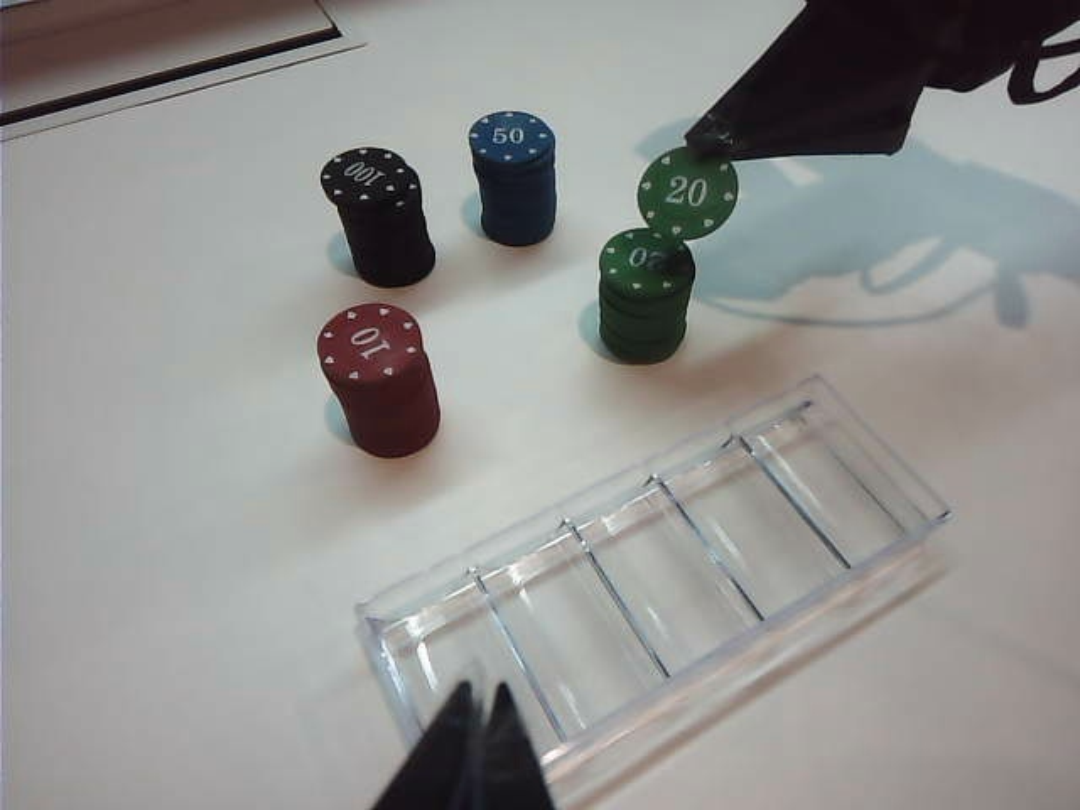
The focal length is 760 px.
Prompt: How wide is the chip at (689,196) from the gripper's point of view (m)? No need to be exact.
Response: About 0.04 m.

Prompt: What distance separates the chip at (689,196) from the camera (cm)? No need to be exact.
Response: 30 cm or so.

